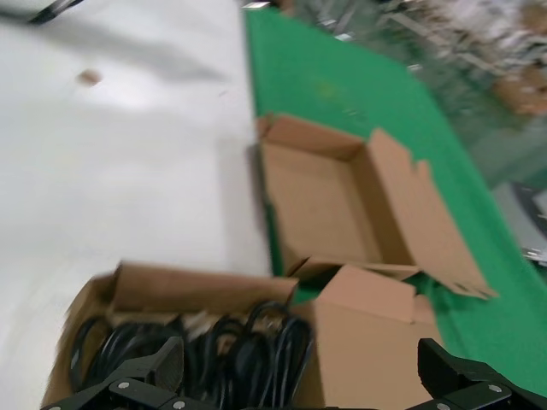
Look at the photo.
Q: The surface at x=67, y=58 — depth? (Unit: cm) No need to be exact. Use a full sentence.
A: The camera's distance to the surface at x=67, y=58 comes out to 47 cm.
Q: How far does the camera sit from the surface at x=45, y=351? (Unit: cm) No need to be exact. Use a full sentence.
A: The estimated depth of the surface at x=45, y=351 from the camera is 28 cm.
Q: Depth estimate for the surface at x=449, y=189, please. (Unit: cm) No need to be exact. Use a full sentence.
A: Measured from the camera, the surface at x=449, y=189 is 72 cm away.
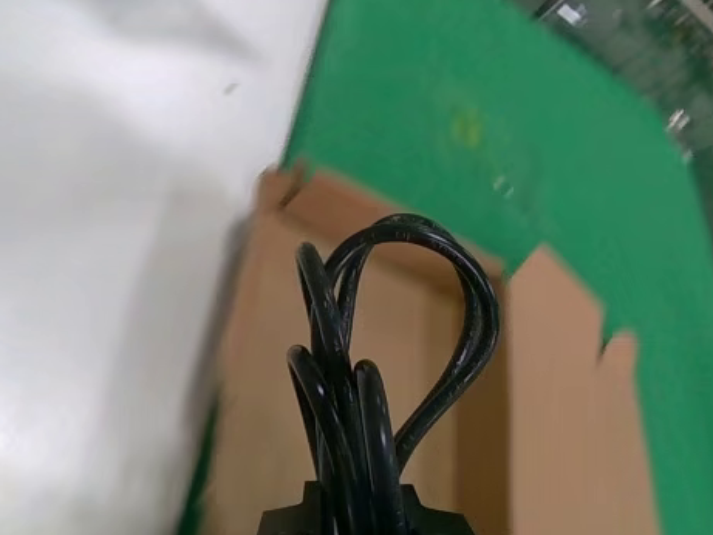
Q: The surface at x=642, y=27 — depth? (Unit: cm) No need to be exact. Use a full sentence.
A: The camera's distance to the surface at x=642, y=27 comes out to 376 cm.
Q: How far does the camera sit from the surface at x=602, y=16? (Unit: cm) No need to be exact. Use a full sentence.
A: The estimated depth of the surface at x=602, y=16 from the camera is 351 cm.
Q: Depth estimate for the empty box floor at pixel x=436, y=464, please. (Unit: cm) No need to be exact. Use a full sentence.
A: Measured from the camera, the empty box floor at pixel x=436, y=464 is 42 cm away.
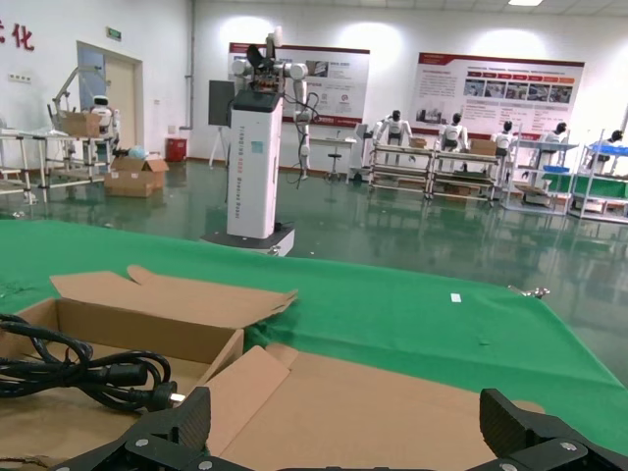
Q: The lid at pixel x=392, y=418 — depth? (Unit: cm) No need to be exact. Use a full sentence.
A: The camera's distance to the lid at pixel x=392, y=418 comes out to 38 cm.
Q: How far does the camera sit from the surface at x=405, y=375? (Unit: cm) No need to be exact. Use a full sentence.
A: The estimated depth of the surface at x=405, y=375 from the camera is 45 cm.
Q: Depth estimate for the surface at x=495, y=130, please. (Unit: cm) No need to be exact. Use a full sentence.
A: Measured from the camera, the surface at x=495, y=130 is 597 cm away.
